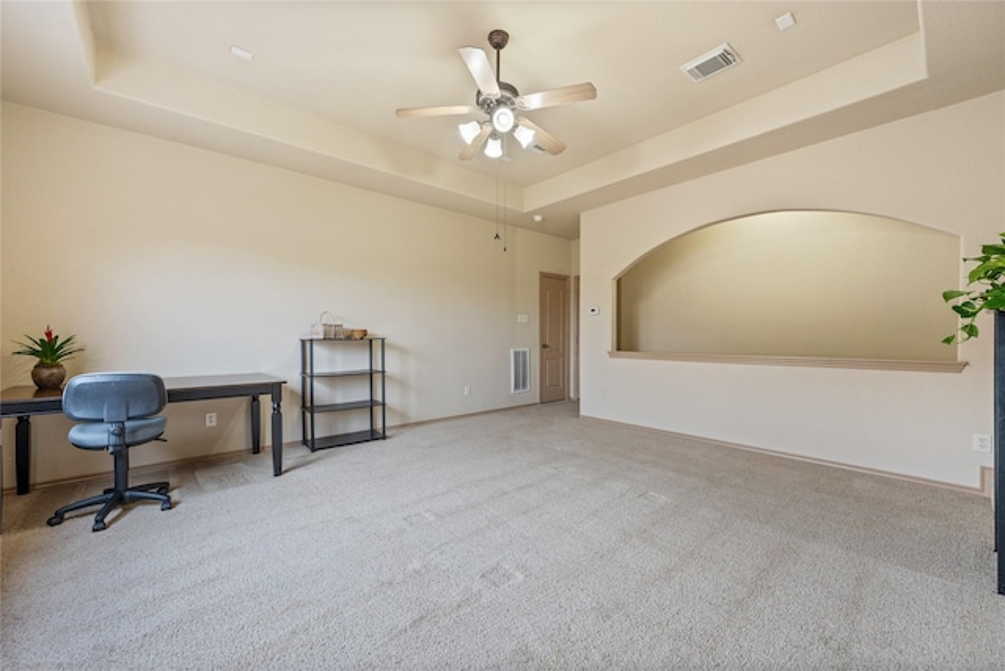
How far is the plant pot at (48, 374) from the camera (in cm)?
296.5
